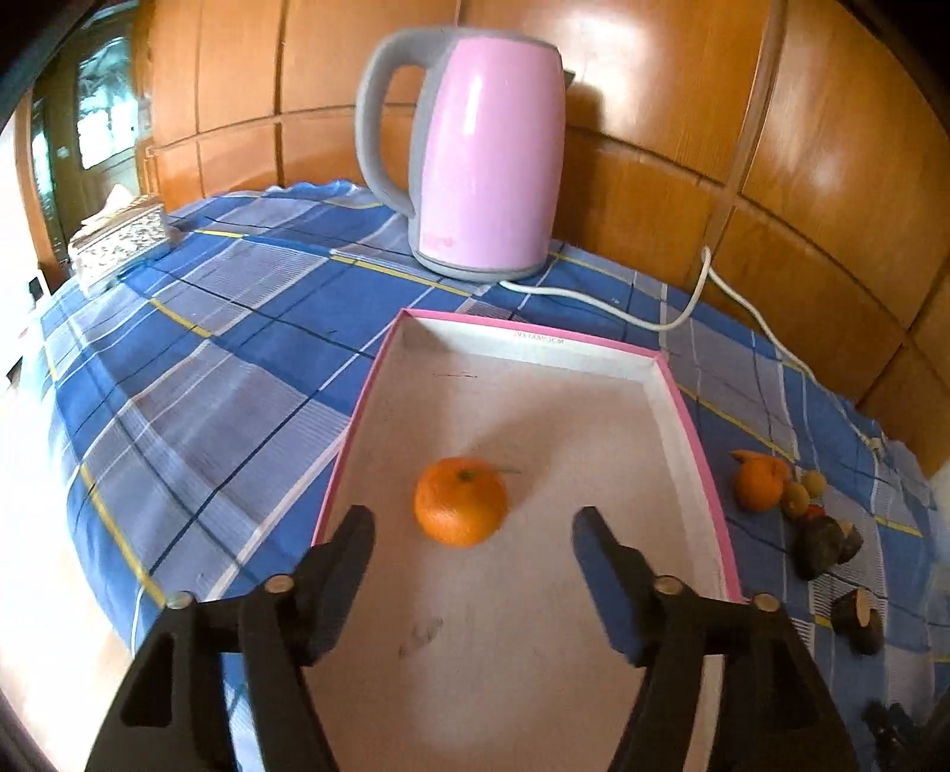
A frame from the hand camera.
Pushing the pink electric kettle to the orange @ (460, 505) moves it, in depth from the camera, closer
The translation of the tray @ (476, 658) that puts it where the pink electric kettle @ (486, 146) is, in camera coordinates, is 1.0cm right, 31.2cm up and 10.9cm forward.
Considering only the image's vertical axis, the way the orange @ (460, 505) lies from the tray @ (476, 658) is up.
